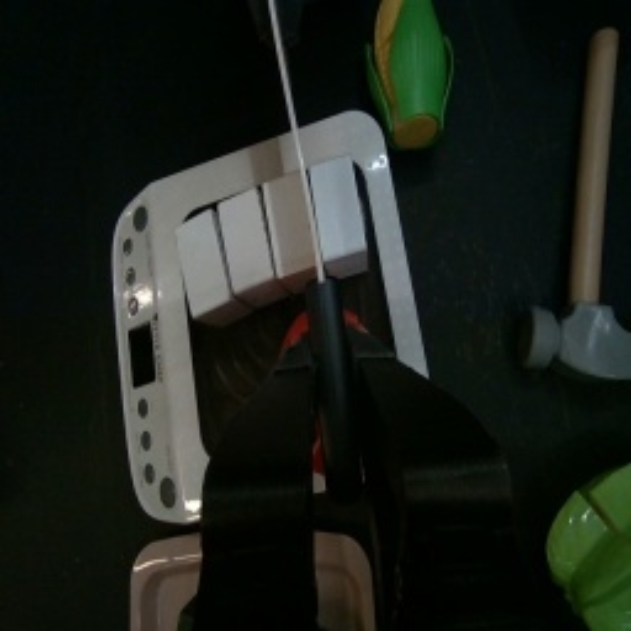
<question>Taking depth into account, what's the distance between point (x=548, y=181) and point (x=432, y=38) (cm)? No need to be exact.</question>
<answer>10 cm</answer>
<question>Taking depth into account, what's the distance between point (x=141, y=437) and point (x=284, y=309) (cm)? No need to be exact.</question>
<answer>11 cm</answer>
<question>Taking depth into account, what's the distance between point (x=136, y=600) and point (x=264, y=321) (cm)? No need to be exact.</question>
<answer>15 cm</answer>
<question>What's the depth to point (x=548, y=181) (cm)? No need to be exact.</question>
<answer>About 24 cm.</answer>
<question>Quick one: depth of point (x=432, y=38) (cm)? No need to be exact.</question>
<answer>It's roughly 22 cm from the lens.</answer>
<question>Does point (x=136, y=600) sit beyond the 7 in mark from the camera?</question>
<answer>Yes</answer>
